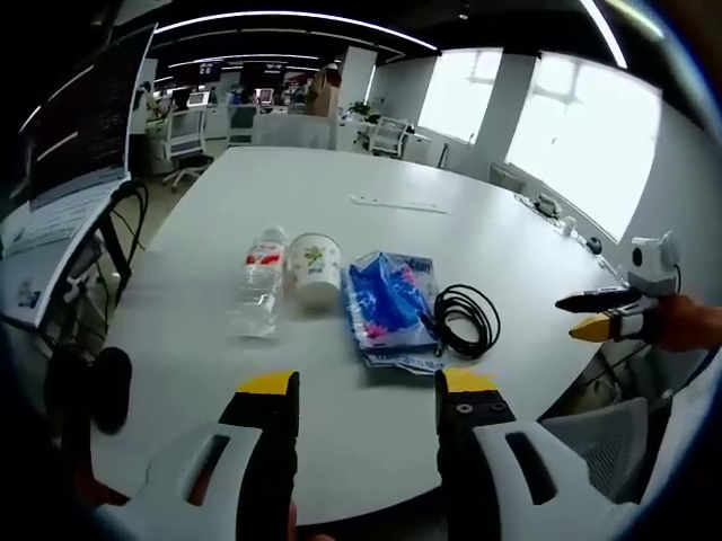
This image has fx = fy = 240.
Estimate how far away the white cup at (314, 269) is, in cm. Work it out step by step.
Real size ≈ 9.6 cm
Edges: (314, 233), (314, 308)
Size in the image = 308 - 233 = 75 px
Depth = focal length × real size / size in the image = 240 × 9.6 / 75 = 30.7 cm
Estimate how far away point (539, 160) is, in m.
2.044
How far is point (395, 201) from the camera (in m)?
0.647
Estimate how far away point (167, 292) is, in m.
0.242
